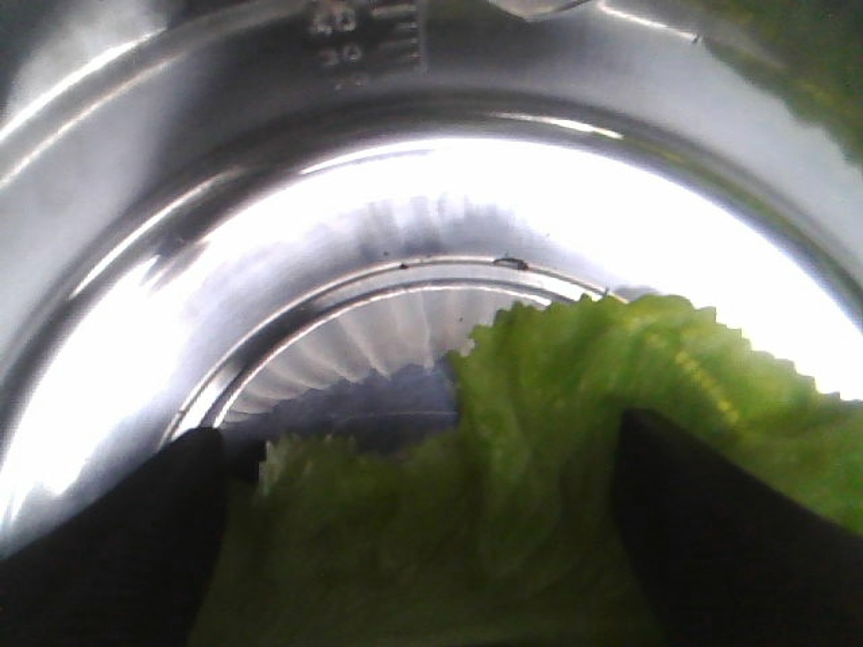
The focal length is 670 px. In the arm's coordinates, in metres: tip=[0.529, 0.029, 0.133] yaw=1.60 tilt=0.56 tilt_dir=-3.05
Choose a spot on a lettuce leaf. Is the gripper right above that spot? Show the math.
Lettuce leaf: at (540, 446)
Spot straight below the gripper: (418, 462)
Error right in the image ~ 0.021 m
Error up in the image ~ 0.003 m
Image right, in the arm's axes = (cos(yaw), sin(yaw)) = (cos(1.60), sin(1.60)) = (-0.029, 1.000)
Image up, in the arm's axes = (-sin(yaw), cos(yaw)) = (-1.000, -0.029)
Move = error right * image right + error up * image up = 0.021 * (-0.029, 1.000) + 0.003 * (-1.000, -0.029) = (-0.004, 0.021) m
Goal = tip + move = (0.529, 0.029) + (-0.004, 0.021) = (0.525, 0.050) m
Distance to move = sqrt((-0.004)**2 + 0.021**2) = 0.021 m
Lined up (within 0.02 m)? 0.021 >= 0.02, so no
